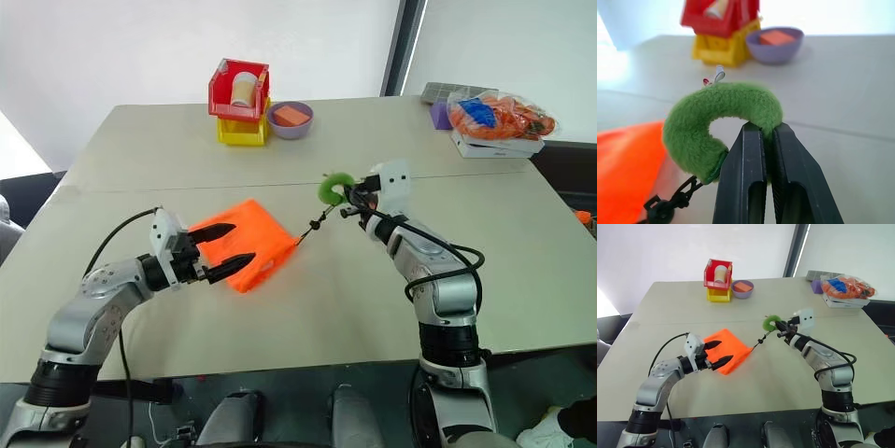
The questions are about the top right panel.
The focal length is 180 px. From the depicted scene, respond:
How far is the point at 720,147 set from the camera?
3.42 inches

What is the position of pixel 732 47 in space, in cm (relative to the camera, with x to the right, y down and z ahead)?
(-2.5, -14.8, 42.5)

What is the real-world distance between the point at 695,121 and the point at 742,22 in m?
0.42

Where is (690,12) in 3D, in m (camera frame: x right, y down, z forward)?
(-0.126, -0.233, 0.431)

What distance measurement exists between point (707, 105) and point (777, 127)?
0.111 feet

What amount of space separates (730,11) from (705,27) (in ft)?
0.21

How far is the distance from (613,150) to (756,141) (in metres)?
0.23

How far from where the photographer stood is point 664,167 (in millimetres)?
220

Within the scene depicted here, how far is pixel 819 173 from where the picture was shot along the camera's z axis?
62 mm

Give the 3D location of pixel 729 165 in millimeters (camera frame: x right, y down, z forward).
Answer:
(-5, 19, 64)

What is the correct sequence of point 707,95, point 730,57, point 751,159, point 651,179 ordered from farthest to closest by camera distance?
point 730,57, point 651,179, point 707,95, point 751,159

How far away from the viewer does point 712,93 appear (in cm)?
8.7

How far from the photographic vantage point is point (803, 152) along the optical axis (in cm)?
6.8

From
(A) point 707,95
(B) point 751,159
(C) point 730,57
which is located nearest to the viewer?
(B) point 751,159

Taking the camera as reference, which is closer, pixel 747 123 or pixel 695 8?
pixel 747 123

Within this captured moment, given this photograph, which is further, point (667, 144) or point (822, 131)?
point (822, 131)

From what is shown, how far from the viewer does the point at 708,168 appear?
8.3cm

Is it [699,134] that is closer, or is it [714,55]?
[699,134]

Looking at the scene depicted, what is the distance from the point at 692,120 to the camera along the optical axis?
0.08 m

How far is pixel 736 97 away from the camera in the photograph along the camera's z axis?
87 millimetres

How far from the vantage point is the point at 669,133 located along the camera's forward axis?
83mm

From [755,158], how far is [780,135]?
0.02m

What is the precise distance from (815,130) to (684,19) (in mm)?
376
